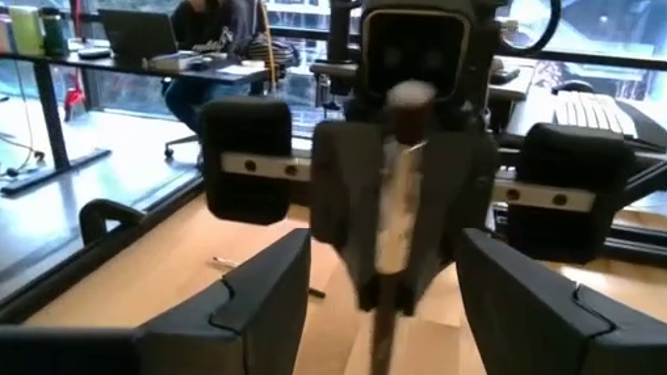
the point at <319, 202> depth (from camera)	19.9 cm.
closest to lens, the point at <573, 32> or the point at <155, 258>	The point at <155, 258>.
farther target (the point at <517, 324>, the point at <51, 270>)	The point at <51, 270>.
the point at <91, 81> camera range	346.4 cm.
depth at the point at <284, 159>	20.9 cm.
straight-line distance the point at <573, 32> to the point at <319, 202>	322.6 cm.
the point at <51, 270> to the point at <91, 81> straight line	360.7 cm.
